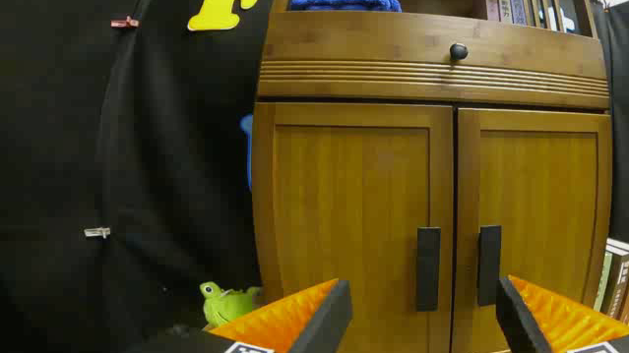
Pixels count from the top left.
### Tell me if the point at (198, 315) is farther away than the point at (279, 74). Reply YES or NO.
YES.

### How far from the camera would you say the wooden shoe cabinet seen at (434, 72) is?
403 millimeters.

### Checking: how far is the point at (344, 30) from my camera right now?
427 millimeters.

